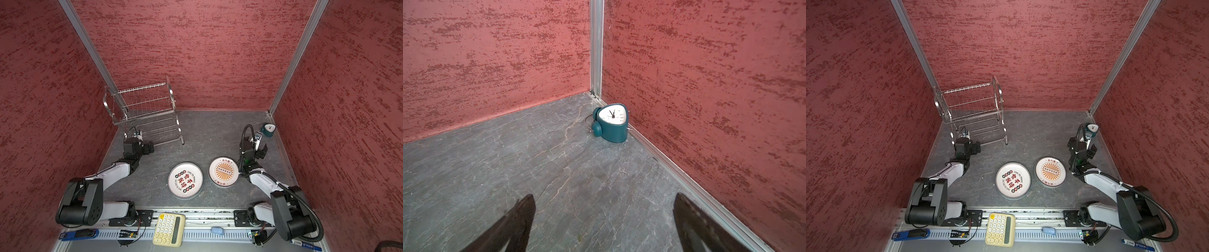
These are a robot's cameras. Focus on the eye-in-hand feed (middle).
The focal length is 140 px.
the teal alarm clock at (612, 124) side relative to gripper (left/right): right
